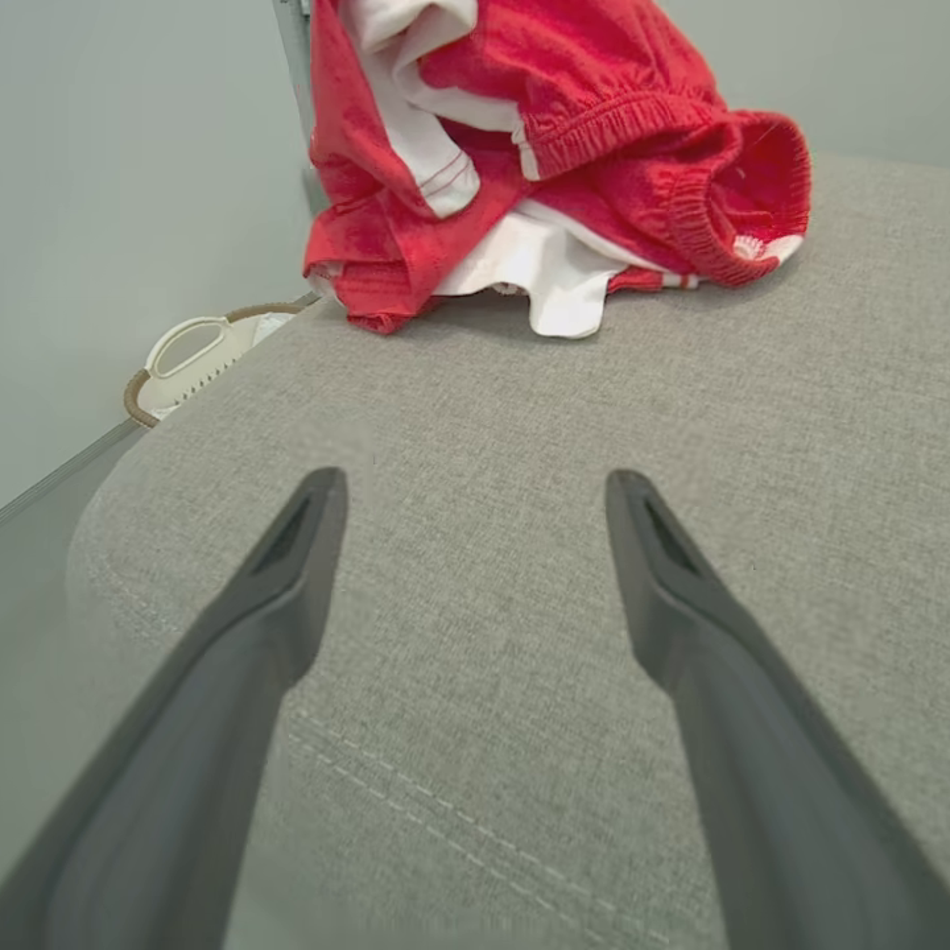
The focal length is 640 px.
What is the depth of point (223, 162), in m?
0.760
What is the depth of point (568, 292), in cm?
28.1
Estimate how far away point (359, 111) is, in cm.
25.1
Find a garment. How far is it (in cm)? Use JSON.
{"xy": [531, 140], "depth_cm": 25.7}
